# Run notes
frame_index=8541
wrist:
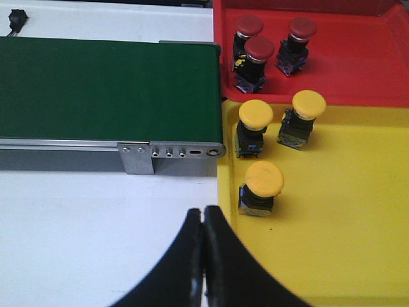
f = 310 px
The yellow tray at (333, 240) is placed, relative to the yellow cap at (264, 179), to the right in this shot.
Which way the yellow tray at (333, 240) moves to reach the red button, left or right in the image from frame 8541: left.
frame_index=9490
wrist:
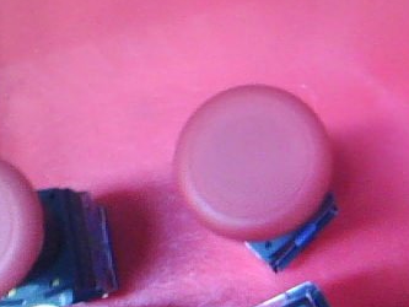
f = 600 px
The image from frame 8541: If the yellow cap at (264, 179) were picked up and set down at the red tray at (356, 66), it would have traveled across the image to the right.
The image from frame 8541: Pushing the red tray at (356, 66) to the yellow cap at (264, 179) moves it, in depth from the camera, closer
